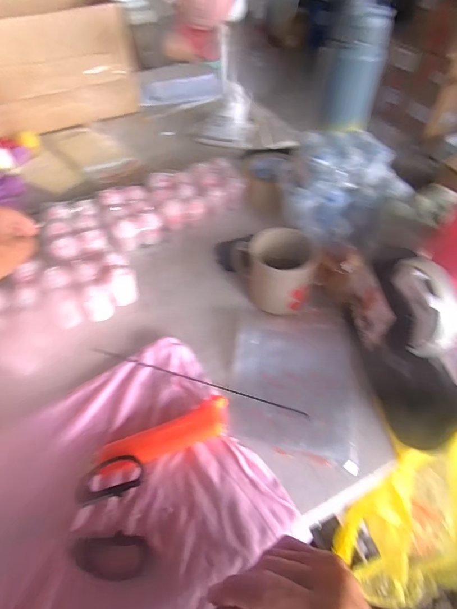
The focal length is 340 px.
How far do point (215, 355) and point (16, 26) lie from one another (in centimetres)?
74.5

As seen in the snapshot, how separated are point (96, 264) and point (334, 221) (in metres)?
0.33

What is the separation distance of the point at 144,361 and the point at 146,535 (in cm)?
16.7

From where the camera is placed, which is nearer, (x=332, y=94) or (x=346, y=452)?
(x=346, y=452)

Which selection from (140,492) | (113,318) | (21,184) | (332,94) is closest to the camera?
(140,492)

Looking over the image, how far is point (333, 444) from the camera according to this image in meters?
0.34

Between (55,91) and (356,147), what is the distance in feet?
2.27

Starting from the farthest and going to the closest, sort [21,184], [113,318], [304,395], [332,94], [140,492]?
[21,184] > [332,94] > [113,318] > [304,395] > [140,492]

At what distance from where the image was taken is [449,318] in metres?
0.29

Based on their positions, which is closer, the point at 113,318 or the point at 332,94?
the point at 113,318

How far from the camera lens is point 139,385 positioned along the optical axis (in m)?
0.38

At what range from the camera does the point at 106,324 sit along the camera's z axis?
44.0 cm

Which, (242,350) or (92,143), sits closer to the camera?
(242,350)

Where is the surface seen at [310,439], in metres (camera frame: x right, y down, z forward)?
(0.082, 0.135, 0.342)

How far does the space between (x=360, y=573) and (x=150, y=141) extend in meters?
0.82

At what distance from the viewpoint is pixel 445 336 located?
296 millimetres

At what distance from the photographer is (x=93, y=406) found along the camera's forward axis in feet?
1.18

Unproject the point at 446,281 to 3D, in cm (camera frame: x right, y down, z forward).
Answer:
(18.5, -2.0, 29.2)

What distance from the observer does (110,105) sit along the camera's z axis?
841 mm

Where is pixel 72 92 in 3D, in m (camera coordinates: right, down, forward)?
(-0.352, -0.479, 0.779)

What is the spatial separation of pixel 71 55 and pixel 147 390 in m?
0.76

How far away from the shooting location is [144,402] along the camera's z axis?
0.37 m

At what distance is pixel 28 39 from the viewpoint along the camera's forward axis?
676 millimetres
